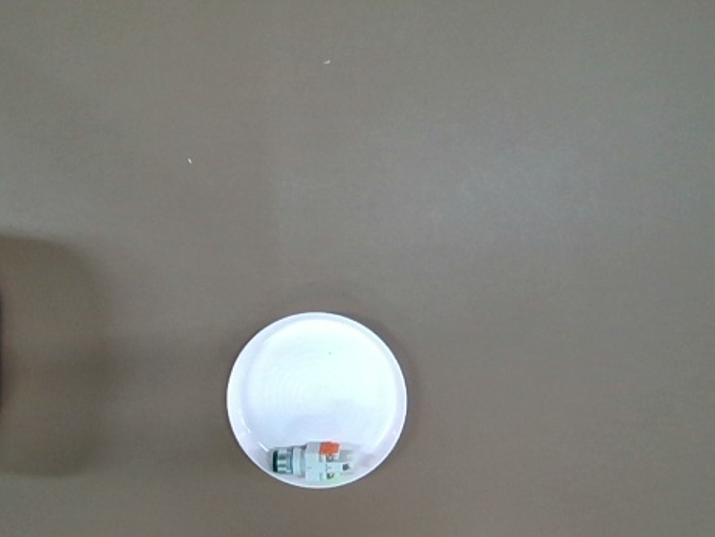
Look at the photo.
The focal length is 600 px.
What's the camera depth reading for the white plate @ (320, 371)? Give it in centimeters. Round it.
62 cm
Tell me how wide the white plate @ (320, 371) is. Give it in centimeters. Round it.
18 cm
